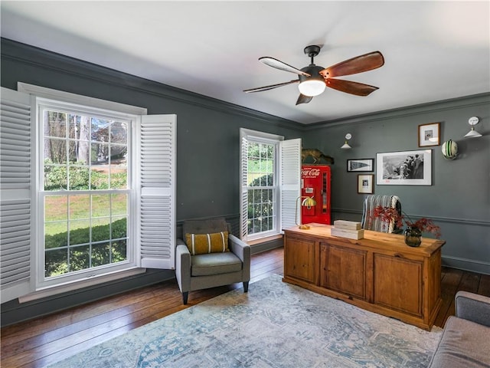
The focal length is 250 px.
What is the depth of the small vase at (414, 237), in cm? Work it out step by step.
Edges: (413, 226), (413, 247)
Real size ~ 20.1 cm
Size in the image = 247 - 226 = 21 px
Depth = focal length * real size / size in the image = 250 * 20.1 / 21 = 239.3 cm
